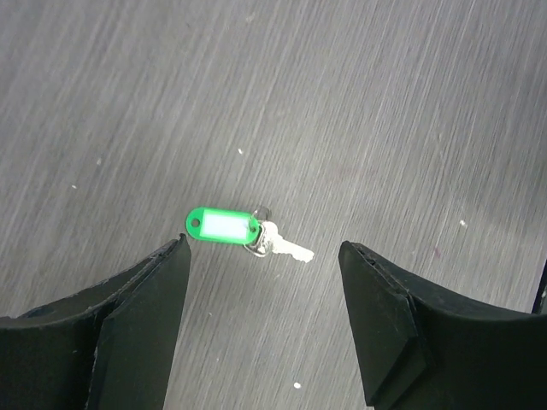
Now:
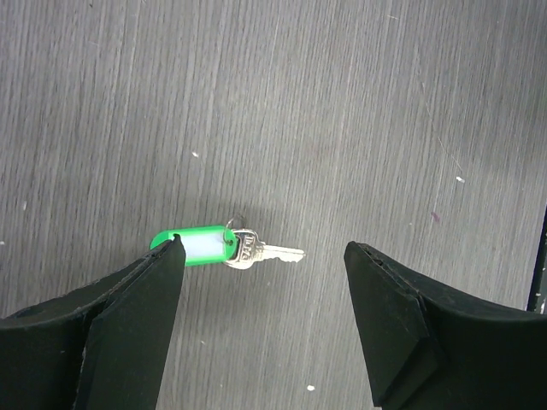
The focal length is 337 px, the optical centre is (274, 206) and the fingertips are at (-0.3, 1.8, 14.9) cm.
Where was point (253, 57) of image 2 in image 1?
[302, 86]
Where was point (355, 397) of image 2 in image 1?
[337, 406]
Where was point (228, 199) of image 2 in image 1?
[259, 193]
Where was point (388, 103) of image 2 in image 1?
[407, 144]
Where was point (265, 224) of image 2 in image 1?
[285, 222]
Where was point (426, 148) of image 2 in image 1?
[436, 189]
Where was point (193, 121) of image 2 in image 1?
[244, 124]
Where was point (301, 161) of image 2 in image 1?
[325, 176]
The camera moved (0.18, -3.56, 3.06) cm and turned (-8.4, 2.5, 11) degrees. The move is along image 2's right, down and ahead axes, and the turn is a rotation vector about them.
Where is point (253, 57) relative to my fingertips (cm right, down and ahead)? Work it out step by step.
Match in image 1: (302, 86)
Lens distortion: small
Without the rotation = (302, 86) rotated by (8.4, -2.5, -11) degrees = (259, 25)
Disparity in y = 25 - 57 = -32 px
Pixels from centre = 25 - 206 = -181 px
Depth = (focal length × move down - pixels from centre × move ahead) / disparity = (337 × (-3.56) - (-181) × 3.06) / (-32) = (-1199.72 - (-553.86)) / (-32) = -645.86 / (-32) = 20.2 cm
Right of the camera = (x - centre x) × depth / focal length = (253 - 274) × 20.2 / 337 = -1.3 cm
Down from the camera = (y - centre y) × depth / focal length = (57 - 206) × 20.2 / 337 = -8.9 cm
Offset = (right, down, depth) - fingertips = (-1.3, -8.9, 20.2) - (-0.3, 1.8, 14.9) = (-1.0, -10.7, 5.3) cm
Would closing now pinch that exact spot? no
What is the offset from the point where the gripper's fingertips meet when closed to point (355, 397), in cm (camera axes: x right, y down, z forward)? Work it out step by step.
Match in image 1: (337, 406)
Lens distortion: small
Without the rotation = (337, 406) rotated by (8.4, -2.5, -11) degrees = (348, 330)
Disparity in y = 330 - 397 = -67 px
Pixels from centre = 330 - 206 = 124 px
Depth = (focal length × move down - pixels from centre × move ahead) / disparity = (337 × (-3.56) - 124 × 3.06) / (-67) = (-1199.72 - 379.44) / (-67) = -1579.16 / (-67) = 23.6 cm
Right of the camera = (x - centre x) × depth / focal length = (355 - 274) × 23.6 / 337 = 5.7 cm
Down from the camera = (y - centre y) × depth / focal length = (397 - 206) × 23.6 / 337 = 13.4 cm
Offset = (right, down, depth) - fingertips = (5.7, 13.4, 23.6) - (-0.3, 1.8, 14.9) = (6.0, 11.6, 8.7) cm
Would closing now pinch that exact spot? no
